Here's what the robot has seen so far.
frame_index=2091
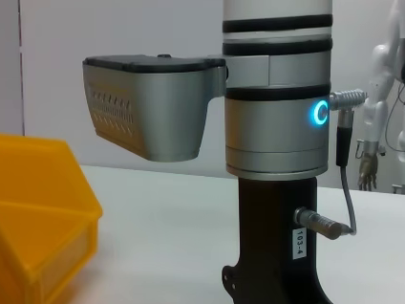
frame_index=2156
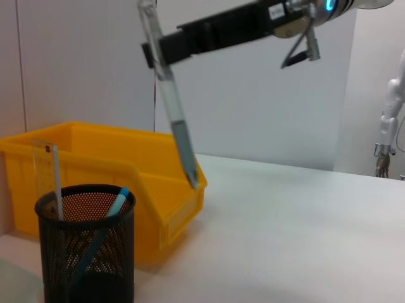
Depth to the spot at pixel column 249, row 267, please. 436mm, roughly.
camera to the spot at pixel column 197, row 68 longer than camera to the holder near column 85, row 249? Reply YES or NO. YES
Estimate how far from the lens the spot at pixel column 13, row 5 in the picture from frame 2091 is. 797mm or so.
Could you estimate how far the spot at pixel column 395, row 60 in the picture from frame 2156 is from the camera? Somewhere near 2204mm.
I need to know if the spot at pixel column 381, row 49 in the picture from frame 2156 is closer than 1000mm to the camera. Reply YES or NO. NO
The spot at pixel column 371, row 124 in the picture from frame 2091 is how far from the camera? Roughly 2373mm from the viewpoint.
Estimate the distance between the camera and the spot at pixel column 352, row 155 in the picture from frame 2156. Estimated at 2470mm.
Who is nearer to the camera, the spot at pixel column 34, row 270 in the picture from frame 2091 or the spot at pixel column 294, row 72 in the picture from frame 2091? I'd say the spot at pixel column 294, row 72 in the picture from frame 2091.
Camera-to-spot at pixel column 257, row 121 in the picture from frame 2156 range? It's roughly 834mm from the lens.
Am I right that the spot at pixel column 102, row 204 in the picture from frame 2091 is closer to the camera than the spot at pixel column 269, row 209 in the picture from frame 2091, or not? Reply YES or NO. NO
